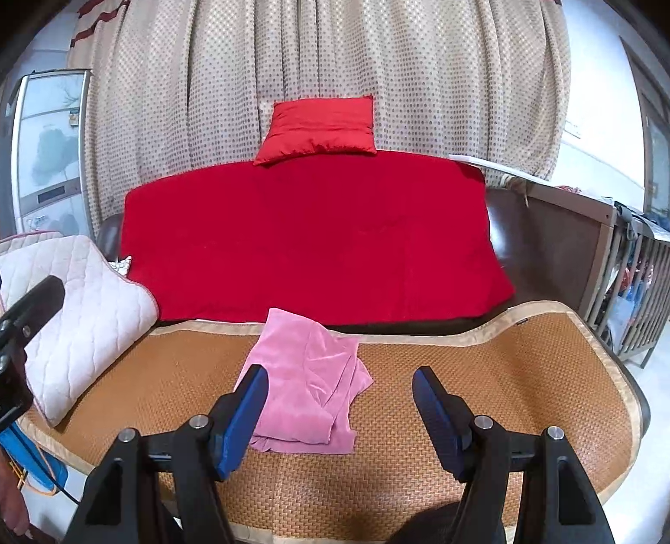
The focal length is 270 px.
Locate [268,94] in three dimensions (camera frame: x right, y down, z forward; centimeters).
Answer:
(-31.6, -86.2, 106.4)

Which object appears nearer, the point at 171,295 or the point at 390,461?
the point at 390,461

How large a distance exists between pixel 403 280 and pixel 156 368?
797mm

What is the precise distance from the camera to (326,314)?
814 millimetres

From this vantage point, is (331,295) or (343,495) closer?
(343,495)

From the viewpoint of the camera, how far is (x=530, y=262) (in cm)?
85.0

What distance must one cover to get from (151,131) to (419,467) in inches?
66.82

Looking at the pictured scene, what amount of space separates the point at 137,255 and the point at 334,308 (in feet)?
2.797

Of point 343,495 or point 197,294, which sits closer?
point 343,495

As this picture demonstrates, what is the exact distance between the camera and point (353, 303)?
2.704 ft

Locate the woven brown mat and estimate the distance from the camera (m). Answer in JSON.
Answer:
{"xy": [483, 381], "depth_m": 0.542}

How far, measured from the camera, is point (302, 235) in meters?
0.879

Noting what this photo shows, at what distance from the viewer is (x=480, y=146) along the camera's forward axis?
106.0 cm

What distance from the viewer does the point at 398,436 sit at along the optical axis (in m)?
0.438

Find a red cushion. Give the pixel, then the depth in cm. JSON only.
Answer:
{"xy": [319, 130], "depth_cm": 95.4}

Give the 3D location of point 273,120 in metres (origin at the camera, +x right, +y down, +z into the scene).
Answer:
(-0.277, -0.700, 1.067)

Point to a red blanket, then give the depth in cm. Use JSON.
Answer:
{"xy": [315, 239], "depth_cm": 87.5}

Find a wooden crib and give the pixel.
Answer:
[635, 286]

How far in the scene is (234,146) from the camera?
1117 mm

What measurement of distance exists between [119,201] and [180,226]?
73.8 centimetres

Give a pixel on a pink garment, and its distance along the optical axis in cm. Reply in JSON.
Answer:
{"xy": [308, 377], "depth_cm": 52.7}

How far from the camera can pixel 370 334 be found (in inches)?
30.99
